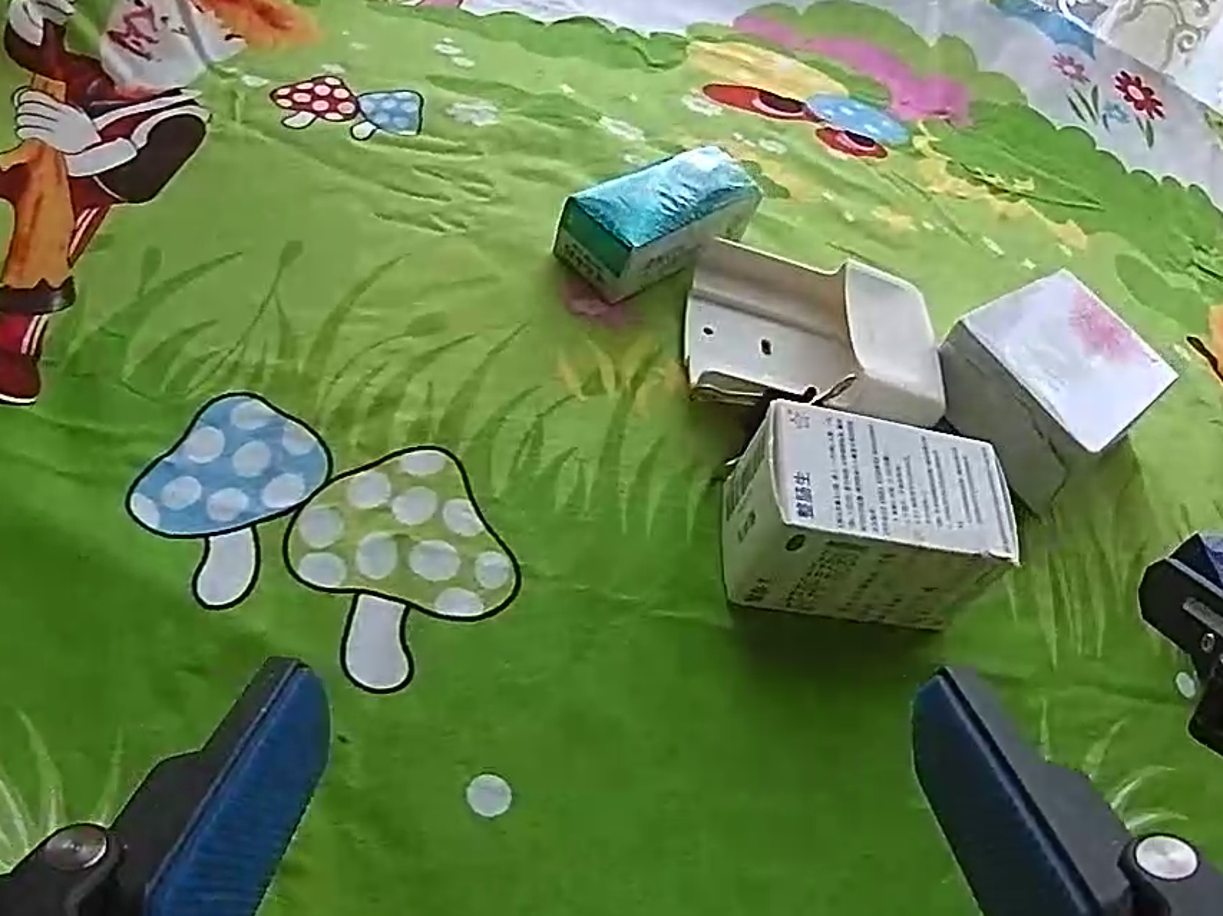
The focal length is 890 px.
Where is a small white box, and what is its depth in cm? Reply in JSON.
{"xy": [843, 515], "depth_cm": 20.4}
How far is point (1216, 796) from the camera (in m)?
0.222
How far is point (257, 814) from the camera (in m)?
0.091
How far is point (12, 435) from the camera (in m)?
0.200
